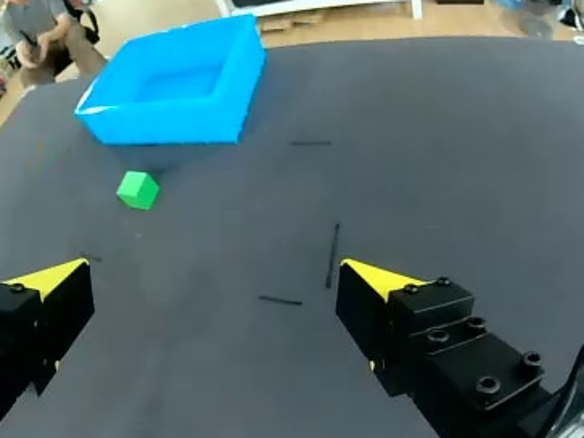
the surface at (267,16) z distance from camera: 1.754 m
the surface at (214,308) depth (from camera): 0.284 m
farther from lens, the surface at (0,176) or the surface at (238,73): the surface at (0,176)
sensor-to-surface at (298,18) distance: 1.690 m
